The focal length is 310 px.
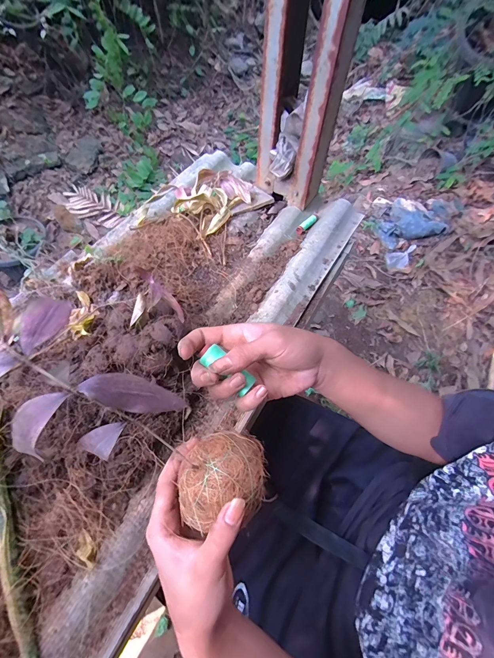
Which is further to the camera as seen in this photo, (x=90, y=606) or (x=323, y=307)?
(x=323, y=307)

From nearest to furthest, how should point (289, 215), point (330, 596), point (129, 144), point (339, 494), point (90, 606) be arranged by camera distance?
1. point (90, 606)
2. point (330, 596)
3. point (339, 494)
4. point (289, 215)
5. point (129, 144)

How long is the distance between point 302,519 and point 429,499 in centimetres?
17.0

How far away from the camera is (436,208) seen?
152.0cm

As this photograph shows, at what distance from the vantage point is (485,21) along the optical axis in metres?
1.59

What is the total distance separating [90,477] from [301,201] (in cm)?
55.6

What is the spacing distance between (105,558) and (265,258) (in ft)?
1.50

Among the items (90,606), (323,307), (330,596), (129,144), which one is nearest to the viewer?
(90,606)

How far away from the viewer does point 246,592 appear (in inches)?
16.18

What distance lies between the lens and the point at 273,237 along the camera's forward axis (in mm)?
563

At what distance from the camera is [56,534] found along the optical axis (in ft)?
1.07

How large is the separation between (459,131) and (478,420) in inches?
83.79

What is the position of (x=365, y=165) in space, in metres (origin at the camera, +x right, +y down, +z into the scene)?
(0.729, -1.005, 1.899)

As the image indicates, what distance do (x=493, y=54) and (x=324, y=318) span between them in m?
1.58

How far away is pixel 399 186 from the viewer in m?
1.76

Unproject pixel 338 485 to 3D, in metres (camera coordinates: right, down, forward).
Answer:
(0.139, 0.238, 0.470)

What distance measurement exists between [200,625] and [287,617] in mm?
228

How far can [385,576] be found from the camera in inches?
13.10

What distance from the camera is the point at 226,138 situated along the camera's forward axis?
248.2 cm

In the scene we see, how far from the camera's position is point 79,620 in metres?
0.29

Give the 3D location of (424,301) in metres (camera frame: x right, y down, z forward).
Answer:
(0.779, -0.119, 1.361)

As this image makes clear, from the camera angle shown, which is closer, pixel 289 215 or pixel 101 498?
pixel 101 498
